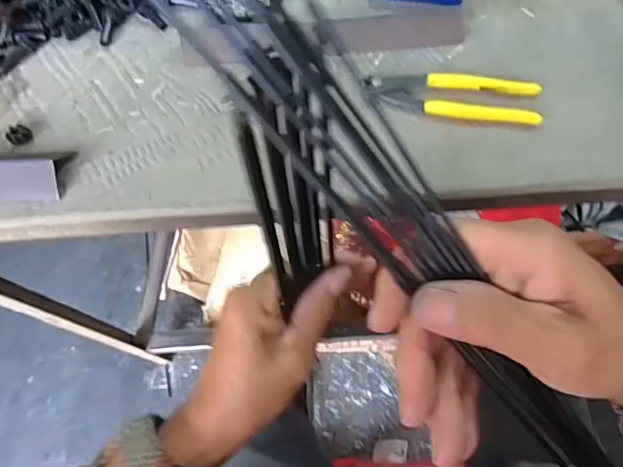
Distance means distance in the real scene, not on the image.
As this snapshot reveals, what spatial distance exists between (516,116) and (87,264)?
122.0 centimetres

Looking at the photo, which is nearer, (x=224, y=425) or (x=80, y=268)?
(x=224, y=425)

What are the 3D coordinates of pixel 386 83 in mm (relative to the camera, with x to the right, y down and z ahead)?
(73, -143, 438)

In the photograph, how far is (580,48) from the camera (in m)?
0.446

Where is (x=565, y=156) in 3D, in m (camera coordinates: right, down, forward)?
(0.227, -0.068, 0.395)

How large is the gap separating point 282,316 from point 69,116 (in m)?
0.346

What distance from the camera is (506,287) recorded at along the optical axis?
0.170 meters

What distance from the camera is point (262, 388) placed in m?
0.271

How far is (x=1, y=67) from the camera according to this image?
1.719ft

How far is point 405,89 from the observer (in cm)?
43.6

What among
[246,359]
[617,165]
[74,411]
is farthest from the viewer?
[74,411]

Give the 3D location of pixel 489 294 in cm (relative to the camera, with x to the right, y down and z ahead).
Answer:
(6.5, 2.2, 16.9)

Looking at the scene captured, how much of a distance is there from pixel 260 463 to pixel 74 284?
0.985m

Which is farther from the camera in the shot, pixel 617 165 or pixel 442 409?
pixel 617 165

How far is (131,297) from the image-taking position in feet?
4.413

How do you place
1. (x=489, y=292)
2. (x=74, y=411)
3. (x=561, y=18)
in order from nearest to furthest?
(x=489, y=292) → (x=561, y=18) → (x=74, y=411)

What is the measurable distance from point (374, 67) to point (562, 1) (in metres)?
0.233

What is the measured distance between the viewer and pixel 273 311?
272 millimetres

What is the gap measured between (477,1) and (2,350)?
1382 millimetres

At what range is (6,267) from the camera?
1.262 meters

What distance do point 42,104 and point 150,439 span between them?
1.235 feet

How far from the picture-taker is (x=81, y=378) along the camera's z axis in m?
1.283

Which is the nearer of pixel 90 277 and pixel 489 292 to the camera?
pixel 489 292
